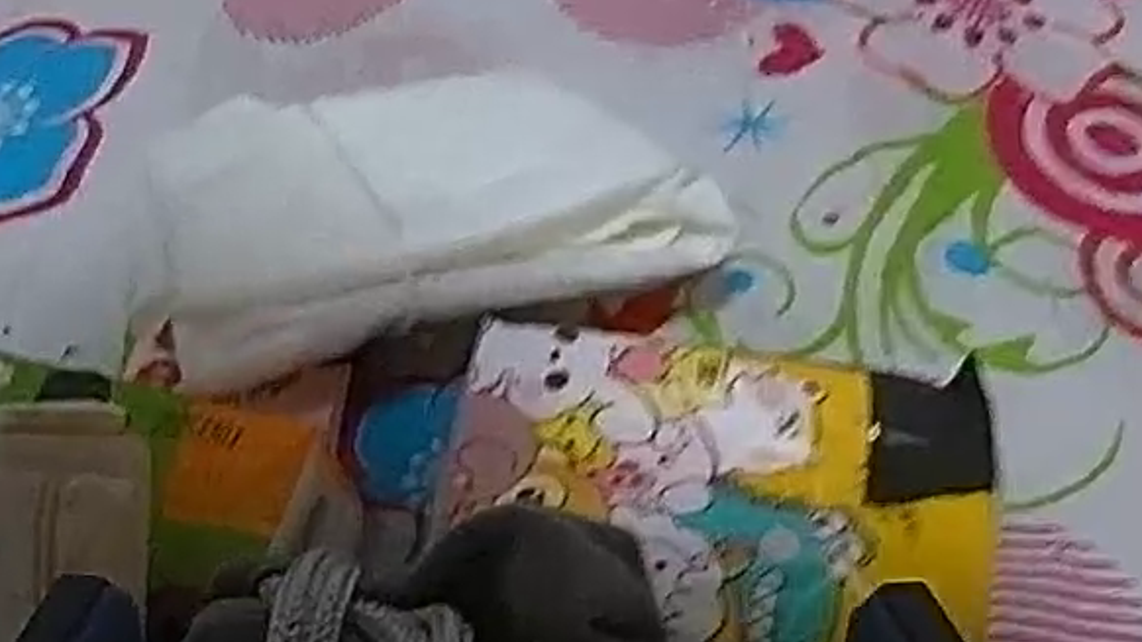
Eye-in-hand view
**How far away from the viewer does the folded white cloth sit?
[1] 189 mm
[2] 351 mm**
[1] 189 mm

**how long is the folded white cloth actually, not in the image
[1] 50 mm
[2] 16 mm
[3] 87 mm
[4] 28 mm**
[3] 87 mm

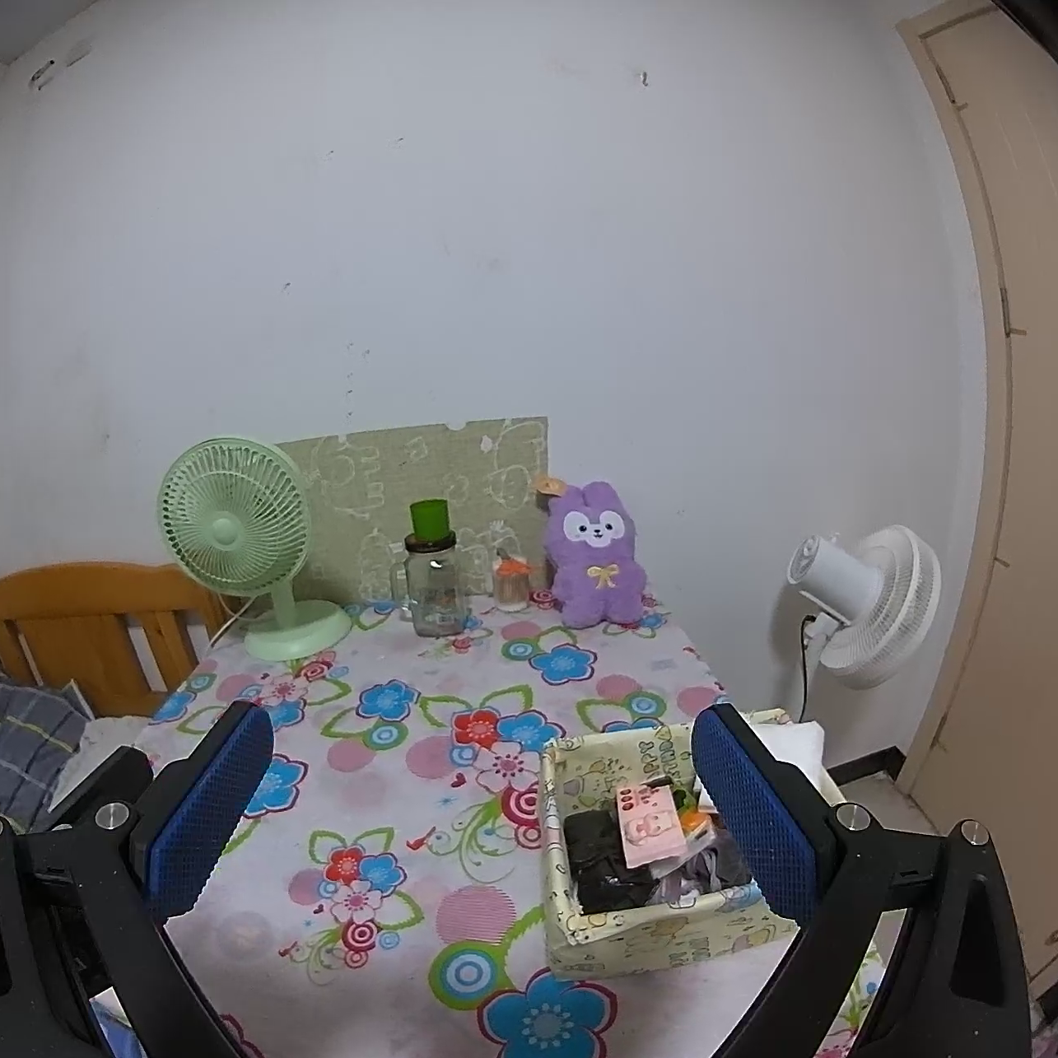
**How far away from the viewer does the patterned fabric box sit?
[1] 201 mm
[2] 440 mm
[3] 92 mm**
[1] 201 mm

